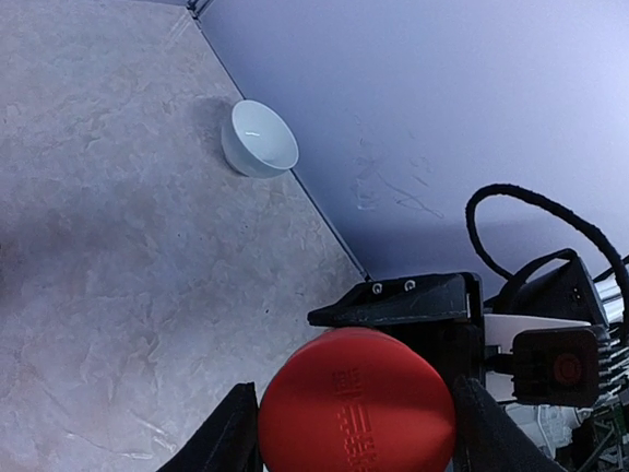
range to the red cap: 8.4cm
